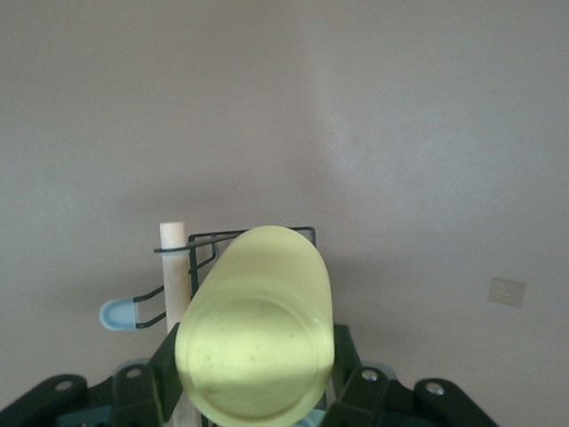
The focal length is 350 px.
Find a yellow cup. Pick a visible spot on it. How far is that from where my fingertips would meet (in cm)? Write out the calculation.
Where the fingertips would meet: pixel (264, 340), depth ≈ 16.4 cm
Yellow cup: pixel (255, 337), depth ≈ 12.1 cm
Ahead = object depth - fingertip depth = 12.1 - 16.4 = -4.3 cm
Right of the fingertips ≈ 0.0 cm
Down from the fingertips ≈ -1.7 cm
Straight-line distance = √(ahead² + right² + down²) = √((-4.3)² + 0.0² + (-1.7)²) = 4.6 cm
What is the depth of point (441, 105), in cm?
32.8
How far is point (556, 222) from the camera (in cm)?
31.1
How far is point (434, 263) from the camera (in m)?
0.330
